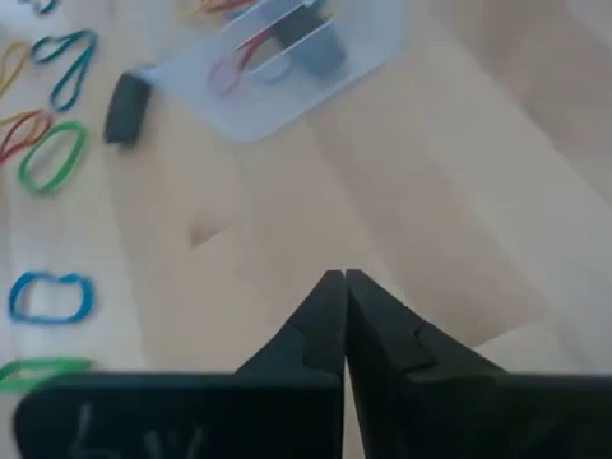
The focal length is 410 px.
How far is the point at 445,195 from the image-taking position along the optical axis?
19.9cm

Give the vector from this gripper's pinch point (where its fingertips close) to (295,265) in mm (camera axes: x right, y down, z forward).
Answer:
(-15, 0, 106)

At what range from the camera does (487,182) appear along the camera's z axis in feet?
0.636

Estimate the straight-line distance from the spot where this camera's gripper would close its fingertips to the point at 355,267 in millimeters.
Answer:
95

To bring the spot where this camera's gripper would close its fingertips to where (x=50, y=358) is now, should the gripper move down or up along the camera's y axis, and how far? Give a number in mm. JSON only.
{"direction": "down", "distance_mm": 62}

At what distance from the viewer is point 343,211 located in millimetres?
216

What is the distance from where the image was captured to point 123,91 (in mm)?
289

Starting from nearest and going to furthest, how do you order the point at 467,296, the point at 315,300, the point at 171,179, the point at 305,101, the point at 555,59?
the point at 315,300
the point at 467,296
the point at 555,59
the point at 305,101
the point at 171,179

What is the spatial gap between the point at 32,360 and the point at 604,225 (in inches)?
12.64

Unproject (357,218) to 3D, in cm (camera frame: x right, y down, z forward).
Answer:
(2.6, -0.6, 21.1)

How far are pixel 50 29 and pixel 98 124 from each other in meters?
0.155

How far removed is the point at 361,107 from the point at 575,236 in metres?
0.123

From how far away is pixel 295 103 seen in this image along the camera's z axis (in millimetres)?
242

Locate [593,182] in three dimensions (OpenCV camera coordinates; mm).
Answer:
(123, -20, 178)

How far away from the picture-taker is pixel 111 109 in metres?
0.286

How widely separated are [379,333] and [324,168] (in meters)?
0.162

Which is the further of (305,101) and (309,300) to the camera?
(305,101)

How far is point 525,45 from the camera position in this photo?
0.209m

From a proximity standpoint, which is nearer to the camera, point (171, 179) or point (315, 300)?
point (315, 300)

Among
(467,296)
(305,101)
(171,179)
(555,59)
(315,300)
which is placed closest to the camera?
(315,300)

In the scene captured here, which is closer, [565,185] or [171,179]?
[565,185]

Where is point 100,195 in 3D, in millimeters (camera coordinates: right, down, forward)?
(-143, -24, 286)

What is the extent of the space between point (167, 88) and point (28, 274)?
18.4 cm

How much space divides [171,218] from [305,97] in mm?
109

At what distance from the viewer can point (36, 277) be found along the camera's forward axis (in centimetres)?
28.2

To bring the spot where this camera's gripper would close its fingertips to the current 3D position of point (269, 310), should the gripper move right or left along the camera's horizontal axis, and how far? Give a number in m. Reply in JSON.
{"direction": "left", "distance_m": 0.028}

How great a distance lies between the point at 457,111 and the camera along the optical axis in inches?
8.30
